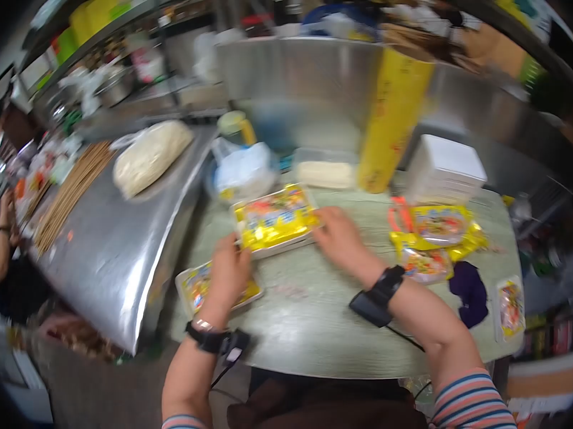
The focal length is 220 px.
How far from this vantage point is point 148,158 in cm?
43.4

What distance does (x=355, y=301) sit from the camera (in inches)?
11.95

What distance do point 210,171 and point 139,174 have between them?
0.176 metres

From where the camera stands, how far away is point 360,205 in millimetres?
534

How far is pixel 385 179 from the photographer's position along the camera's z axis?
496 mm

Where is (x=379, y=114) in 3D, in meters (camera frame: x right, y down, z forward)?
(0.173, -0.190, 0.358)

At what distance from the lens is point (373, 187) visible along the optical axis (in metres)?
0.521

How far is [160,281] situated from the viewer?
0.374m

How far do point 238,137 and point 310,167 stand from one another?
0.660 feet

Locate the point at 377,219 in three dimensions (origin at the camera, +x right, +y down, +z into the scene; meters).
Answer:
(0.221, 0.013, 0.506)

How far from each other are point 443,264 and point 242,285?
0.426 meters

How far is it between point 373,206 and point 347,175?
0.343 feet

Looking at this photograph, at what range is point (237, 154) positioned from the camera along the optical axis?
1.560 ft

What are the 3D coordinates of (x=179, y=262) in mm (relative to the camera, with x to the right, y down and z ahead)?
(-260, 117, 483)

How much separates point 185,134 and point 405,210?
0.587 m

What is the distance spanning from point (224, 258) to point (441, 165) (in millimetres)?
472

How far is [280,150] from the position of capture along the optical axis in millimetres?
588

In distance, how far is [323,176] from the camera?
56.1cm
